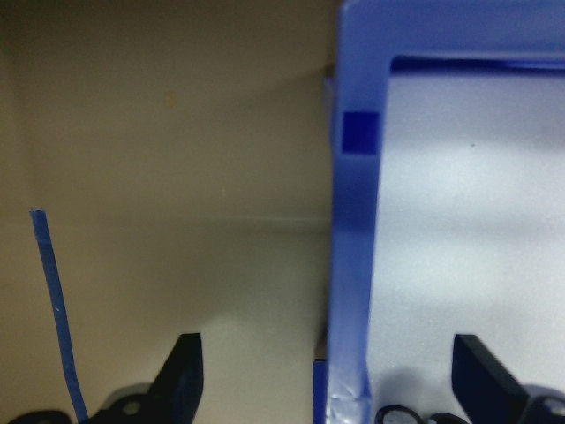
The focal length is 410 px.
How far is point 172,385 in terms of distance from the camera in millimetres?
112

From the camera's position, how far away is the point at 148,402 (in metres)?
0.106

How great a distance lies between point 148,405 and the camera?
0.346 feet

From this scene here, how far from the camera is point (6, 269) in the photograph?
0.223 meters

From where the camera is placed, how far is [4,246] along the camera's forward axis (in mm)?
219

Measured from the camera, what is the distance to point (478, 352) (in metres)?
0.124

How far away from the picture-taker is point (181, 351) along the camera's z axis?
0.422 ft
